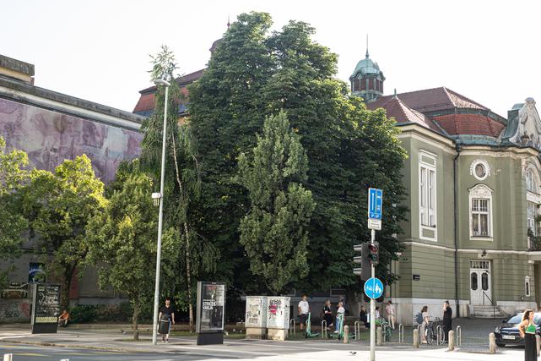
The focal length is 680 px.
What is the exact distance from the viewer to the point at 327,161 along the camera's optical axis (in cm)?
3383

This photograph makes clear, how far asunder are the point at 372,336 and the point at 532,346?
4.08 m

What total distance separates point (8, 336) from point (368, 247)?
1649cm

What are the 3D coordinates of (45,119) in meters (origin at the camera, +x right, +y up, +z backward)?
(-14.22, 3.85, -43.10)

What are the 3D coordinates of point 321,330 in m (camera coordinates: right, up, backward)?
(2.32, -6.73, -30.55)

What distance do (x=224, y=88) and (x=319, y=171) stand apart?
20.3 ft

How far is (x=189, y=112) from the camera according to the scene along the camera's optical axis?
34322 mm

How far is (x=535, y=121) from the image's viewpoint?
51.6 metres

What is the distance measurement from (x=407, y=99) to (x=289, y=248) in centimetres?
2987

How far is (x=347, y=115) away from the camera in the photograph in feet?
113

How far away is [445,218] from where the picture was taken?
152 ft

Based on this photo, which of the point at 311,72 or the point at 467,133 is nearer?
the point at 311,72

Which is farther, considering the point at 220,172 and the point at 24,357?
the point at 220,172

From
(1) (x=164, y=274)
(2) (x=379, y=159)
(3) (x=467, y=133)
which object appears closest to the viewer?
(1) (x=164, y=274)

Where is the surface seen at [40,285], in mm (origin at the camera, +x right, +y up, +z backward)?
(-9879, -4504, -29253)

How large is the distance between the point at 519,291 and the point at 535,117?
1380cm

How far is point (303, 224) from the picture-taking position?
1152 inches

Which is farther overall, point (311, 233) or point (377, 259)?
point (311, 233)

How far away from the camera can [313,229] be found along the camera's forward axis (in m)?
31.6

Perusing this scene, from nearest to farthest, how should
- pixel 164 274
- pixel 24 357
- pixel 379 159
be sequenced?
pixel 24 357
pixel 164 274
pixel 379 159

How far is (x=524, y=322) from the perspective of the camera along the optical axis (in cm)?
1740

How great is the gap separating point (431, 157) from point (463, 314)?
10.7 metres

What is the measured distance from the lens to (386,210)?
35272 mm
